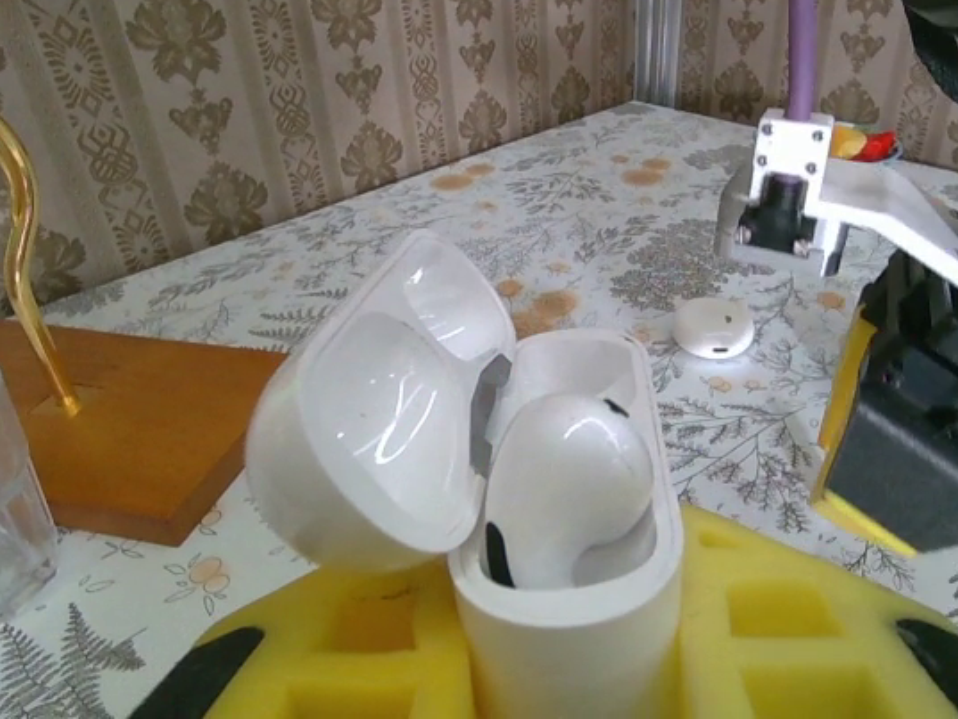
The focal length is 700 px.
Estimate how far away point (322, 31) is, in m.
0.580
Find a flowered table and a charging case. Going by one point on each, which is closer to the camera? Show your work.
Flowered table: at (525, 220), depth ≈ 58.9 cm
Charging case: at (562, 623), depth ≈ 5.3 cm
Comparison: 5.3 < 58.9
Closer to the camera: charging case
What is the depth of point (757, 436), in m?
0.358
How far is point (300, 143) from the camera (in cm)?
59.8
